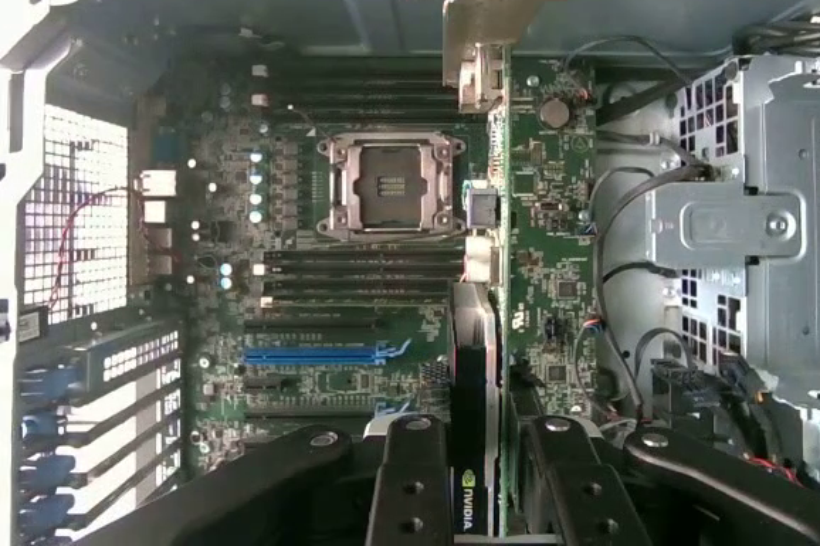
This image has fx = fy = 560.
Q: Using the CPU socket as the anchor, say whether the metal bracket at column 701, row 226 is right or left of it in the image.
[A] left
[B] right
A: B
Q: Is the metal bracket wider than a width of 2 centimeters?
[A] No
[B] Yes
A: B
